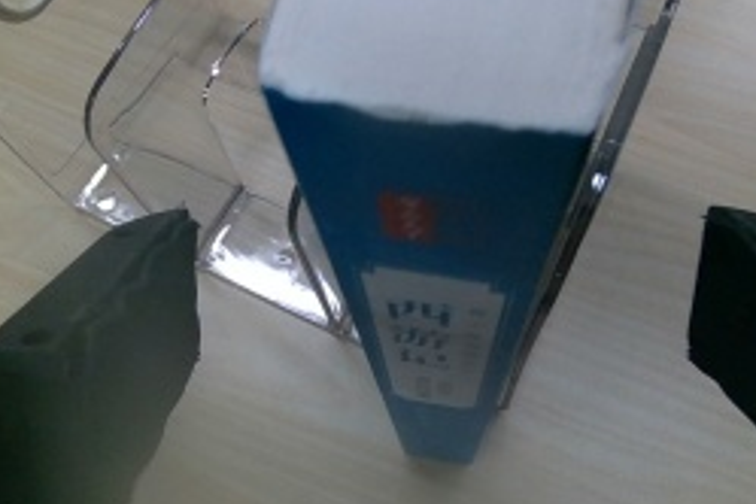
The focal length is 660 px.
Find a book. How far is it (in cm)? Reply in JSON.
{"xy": [444, 53], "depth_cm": 5.5}
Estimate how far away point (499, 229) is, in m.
0.068
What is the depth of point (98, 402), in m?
0.069
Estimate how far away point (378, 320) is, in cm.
10.5
